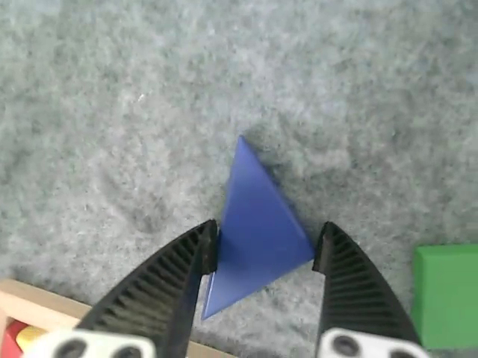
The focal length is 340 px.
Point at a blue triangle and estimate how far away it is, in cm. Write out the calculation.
Pixel: (253, 212)
Opposite edges: (220, 227), (311, 245)
Size in pixels = sqrt((311 - 220)^2 + (245 - 227)^2) = 93 px
True size: about 3.1 cm
Distance = focal length * true size / size in pixels = 340 * 3.1 / 93 = 11.3 cm
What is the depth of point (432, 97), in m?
0.105
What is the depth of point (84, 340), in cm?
7.1
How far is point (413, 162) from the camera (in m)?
0.110
